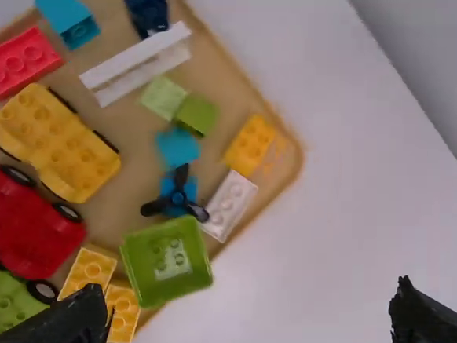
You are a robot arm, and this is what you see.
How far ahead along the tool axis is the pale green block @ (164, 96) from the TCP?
21.6cm.
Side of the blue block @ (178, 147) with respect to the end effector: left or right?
Left.
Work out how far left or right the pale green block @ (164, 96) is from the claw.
Left by 7.4cm.
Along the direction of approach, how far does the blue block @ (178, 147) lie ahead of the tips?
19.6cm.
